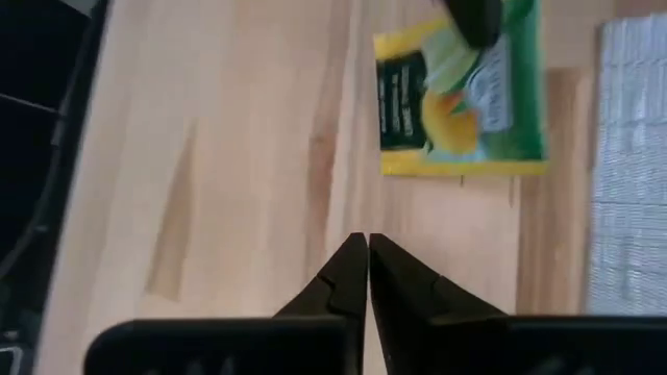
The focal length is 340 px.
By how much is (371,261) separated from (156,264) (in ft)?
0.576

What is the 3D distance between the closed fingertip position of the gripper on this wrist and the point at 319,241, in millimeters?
63

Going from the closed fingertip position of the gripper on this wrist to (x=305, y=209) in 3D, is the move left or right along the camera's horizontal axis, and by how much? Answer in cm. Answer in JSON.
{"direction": "left", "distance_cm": 2.7}

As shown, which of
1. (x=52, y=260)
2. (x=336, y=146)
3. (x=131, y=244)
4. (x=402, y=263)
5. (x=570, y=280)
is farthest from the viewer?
(x=52, y=260)

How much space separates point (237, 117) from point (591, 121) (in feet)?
0.580

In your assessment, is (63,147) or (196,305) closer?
(196,305)

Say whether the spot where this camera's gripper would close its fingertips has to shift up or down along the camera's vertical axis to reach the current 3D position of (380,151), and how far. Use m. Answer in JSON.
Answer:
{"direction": "up", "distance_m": 0.036}

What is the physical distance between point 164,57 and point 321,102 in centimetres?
14.0

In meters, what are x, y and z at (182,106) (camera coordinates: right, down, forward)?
(-0.104, -0.054, 0.224)

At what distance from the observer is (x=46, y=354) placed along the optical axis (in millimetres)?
241

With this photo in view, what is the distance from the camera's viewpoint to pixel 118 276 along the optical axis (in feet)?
0.733

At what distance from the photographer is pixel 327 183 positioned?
0.563 ft

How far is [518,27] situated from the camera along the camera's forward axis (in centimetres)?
11.2

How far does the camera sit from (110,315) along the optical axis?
221 millimetres

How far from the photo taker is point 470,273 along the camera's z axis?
139mm

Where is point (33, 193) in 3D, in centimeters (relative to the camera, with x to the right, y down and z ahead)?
(-24.5, 0.5, 26.7)

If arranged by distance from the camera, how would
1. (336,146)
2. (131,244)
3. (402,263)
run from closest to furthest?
(402,263) → (336,146) → (131,244)

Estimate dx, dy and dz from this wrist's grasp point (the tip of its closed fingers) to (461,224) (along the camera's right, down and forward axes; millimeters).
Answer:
(42, -3, 34)

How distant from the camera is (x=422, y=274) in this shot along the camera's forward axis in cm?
7.4

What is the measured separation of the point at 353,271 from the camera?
7.6 cm

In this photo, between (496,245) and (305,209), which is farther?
(305,209)

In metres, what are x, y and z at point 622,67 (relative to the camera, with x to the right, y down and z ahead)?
(0.110, -0.046, 0.128)

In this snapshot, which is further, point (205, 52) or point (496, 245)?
point (205, 52)

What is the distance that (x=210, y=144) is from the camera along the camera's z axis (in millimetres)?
209

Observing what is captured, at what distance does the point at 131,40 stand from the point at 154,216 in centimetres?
14.6

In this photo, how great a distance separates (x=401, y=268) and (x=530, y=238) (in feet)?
0.269

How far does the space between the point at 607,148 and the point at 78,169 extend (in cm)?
33.5
